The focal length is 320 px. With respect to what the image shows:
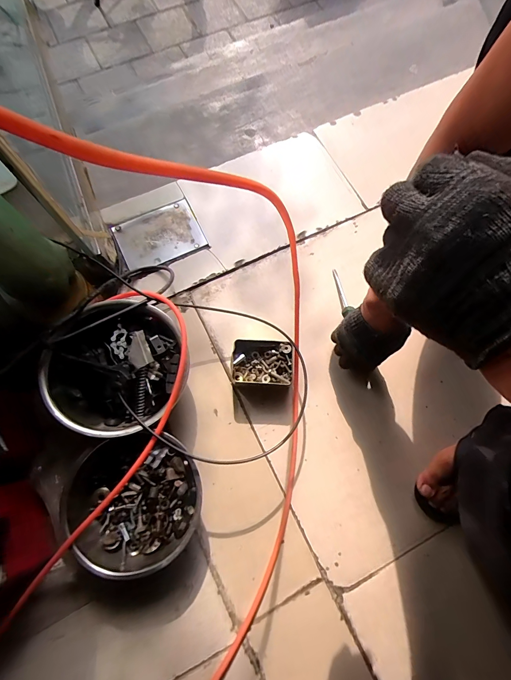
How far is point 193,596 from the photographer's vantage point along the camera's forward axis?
51.7 cm

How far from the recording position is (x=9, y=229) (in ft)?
1.31

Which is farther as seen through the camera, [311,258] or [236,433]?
[311,258]

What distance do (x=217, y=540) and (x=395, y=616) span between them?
30.9cm

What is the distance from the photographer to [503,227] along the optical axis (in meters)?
0.17

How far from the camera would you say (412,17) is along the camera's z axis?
1.02 metres

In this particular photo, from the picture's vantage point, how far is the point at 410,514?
552 mm

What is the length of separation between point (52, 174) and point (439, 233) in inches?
25.92

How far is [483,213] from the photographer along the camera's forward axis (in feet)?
0.56

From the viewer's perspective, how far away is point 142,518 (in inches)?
20.29

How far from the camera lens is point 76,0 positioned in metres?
1.52

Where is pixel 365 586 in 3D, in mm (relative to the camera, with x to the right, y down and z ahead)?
(181, 403, 530)

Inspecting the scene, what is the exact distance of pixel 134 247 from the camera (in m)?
0.68

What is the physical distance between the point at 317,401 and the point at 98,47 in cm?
182.1

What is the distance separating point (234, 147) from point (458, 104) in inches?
23.06

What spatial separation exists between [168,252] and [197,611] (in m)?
0.64

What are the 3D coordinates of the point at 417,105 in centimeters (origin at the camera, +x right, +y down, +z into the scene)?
(41.1, -59.8, 82.3)

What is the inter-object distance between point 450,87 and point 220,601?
124.0 centimetres

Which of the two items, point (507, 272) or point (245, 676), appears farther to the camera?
point (245, 676)

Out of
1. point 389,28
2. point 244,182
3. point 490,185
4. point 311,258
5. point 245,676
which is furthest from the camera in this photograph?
point 389,28

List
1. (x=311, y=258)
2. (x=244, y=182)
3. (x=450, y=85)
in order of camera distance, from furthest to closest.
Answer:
(x=450, y=85) → (x=311, y=258) → (x=244, y=182)

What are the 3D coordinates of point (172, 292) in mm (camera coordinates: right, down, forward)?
(-168, -97, 658)

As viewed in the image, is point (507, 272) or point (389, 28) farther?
point (389, 28)
